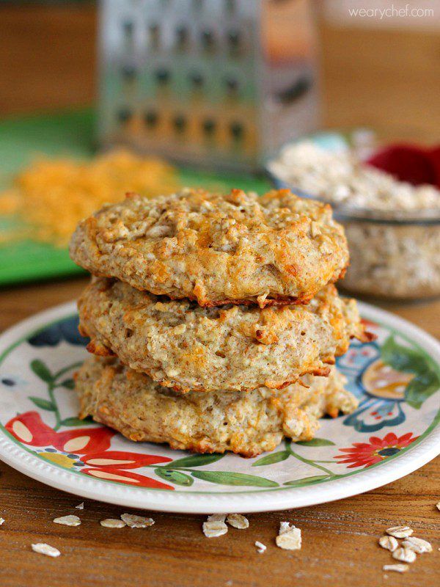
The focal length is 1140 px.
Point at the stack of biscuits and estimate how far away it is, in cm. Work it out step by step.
Location: (213, 319)
Endpoints: (79, 306), (367, 334)
Size in the image = √((367 − 79)² + (334 − 306)²) = 289 px
True size ≈ 9.2 cm
Depth = focal length × true size / size in the image = 1140 × 9.2 / 289 = 36.3 cm
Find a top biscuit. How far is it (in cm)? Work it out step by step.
Location: (215, 246)
Endpoints: (72, 242), (347, 251)
Size in the image = √((347 − 72)² + (251 − 242)²) = 275 px
True size ≈ 8.6 cm
Depth = focal length × true size / size in the image = 1140 × 8.6 / 275 = 35.7 cm
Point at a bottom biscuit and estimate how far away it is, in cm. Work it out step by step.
Location: (207, 410)
Endpoints: (80, 401), (353, 410)
Size in the image = √((353 − 80)² + (410 − 401)²) = 273 px
True size ≈ 8.8 cm
Depth = focal length × true size / size in the image = 1140 × 8.8 / 273 = 36.7 cm
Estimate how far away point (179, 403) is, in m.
0.37
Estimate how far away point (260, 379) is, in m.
0.35
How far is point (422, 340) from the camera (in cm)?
43.3
